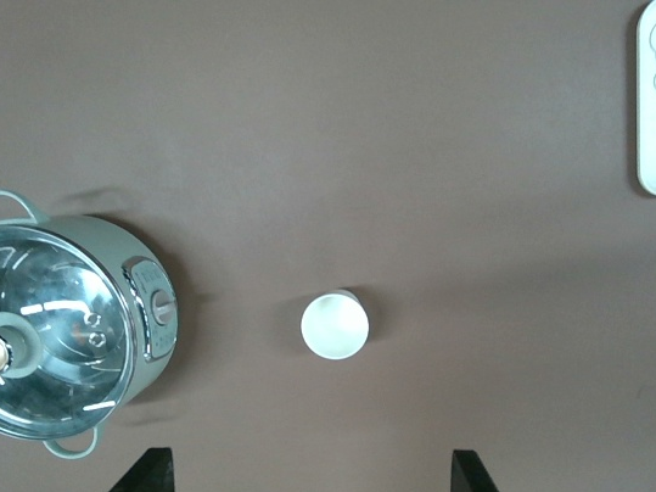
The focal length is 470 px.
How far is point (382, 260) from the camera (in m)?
0.605
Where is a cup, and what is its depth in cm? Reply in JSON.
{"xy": [335, 325], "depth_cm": 54.3}
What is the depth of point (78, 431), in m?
0.523
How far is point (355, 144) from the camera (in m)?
0.577
